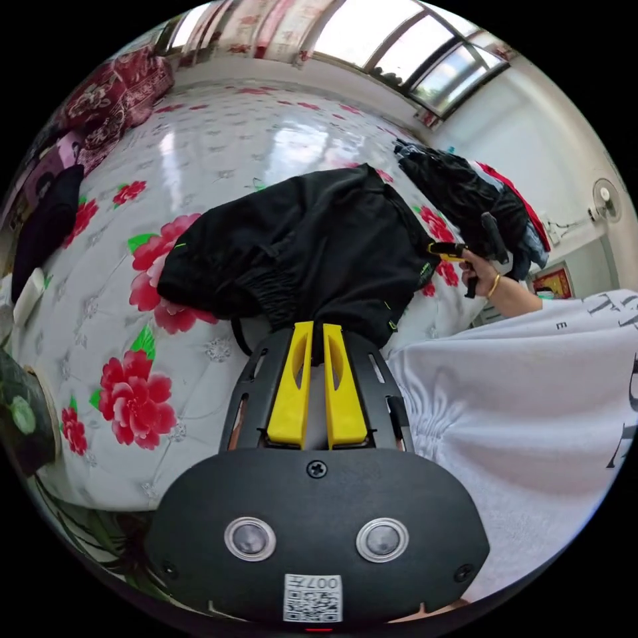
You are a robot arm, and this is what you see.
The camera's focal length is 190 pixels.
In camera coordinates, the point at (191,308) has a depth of 206 mm.
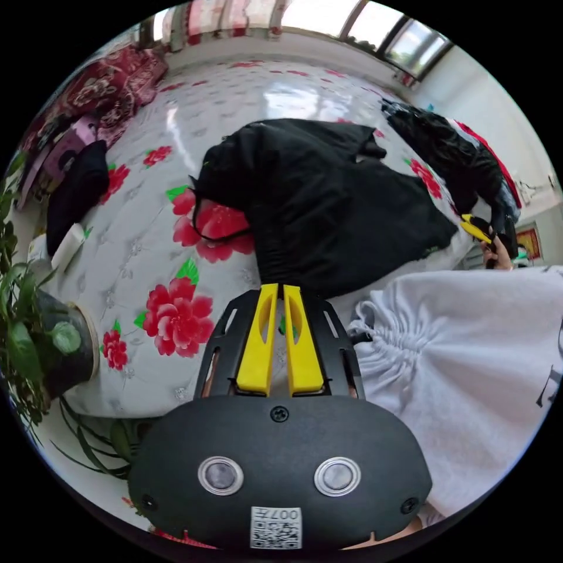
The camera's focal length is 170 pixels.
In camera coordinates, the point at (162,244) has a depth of 230 mm.
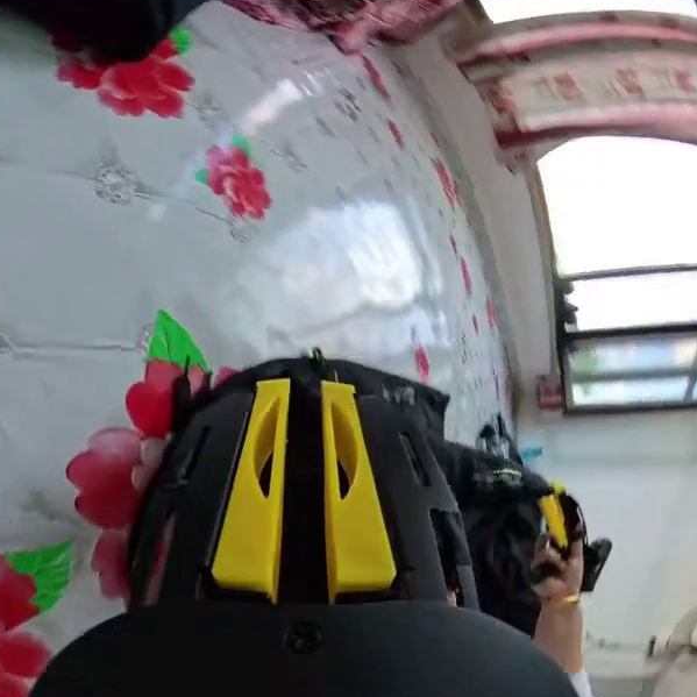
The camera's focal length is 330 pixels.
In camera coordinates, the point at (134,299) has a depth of 175 mm.
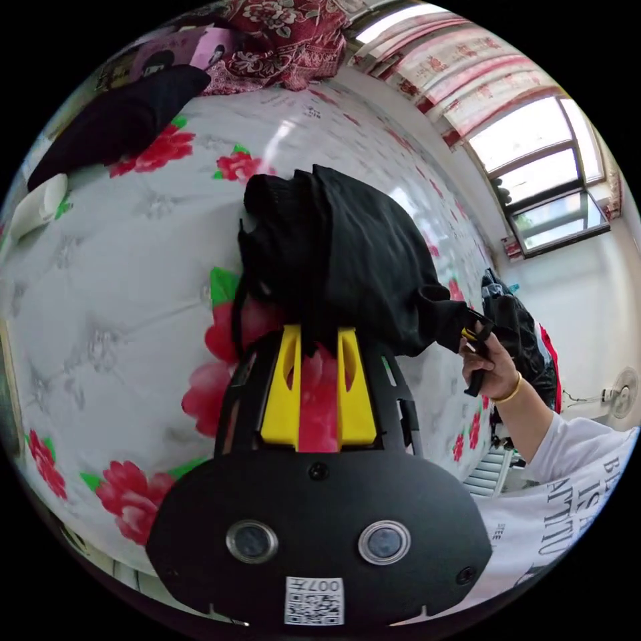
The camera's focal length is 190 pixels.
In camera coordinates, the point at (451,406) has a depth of 330 mm.
